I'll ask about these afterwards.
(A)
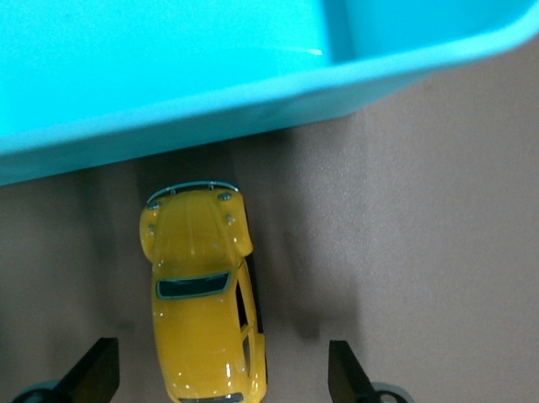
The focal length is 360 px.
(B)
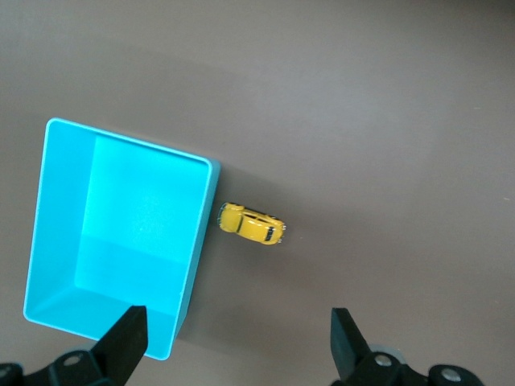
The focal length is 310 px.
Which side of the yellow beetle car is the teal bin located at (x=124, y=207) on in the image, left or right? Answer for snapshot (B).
Left
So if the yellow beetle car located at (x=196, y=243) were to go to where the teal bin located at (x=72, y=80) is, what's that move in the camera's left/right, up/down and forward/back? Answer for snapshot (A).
Left by 62 millimeters, up by 74 millimeters, forward by 25 millimeters
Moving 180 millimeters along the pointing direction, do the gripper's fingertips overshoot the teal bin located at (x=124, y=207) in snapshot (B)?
No
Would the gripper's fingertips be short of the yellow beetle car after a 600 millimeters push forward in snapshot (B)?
No
